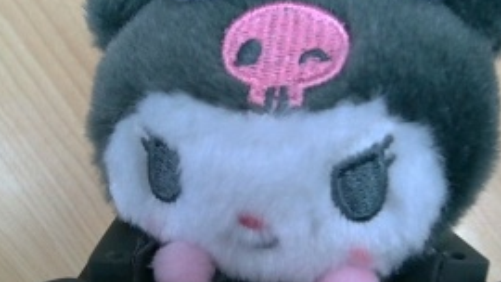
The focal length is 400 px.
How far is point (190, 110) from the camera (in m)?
0.07
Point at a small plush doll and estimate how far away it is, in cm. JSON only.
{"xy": [295, 108], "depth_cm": 6.4}
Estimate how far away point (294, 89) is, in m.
0.06
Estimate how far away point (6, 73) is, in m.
0.25
